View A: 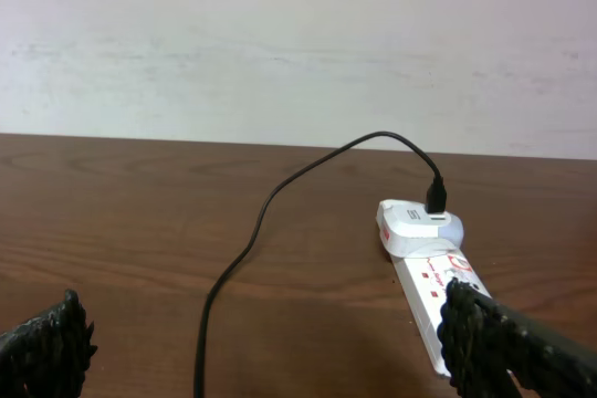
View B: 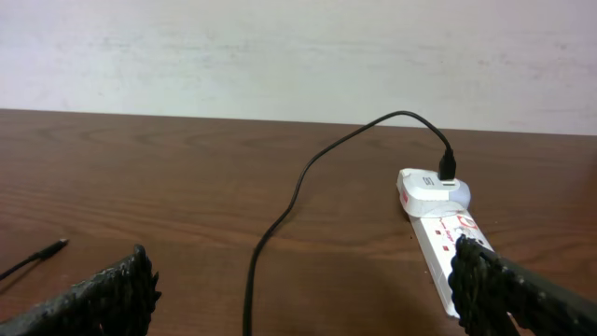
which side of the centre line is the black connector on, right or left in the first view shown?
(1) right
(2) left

1

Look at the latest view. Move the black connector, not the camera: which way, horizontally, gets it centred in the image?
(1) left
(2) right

1

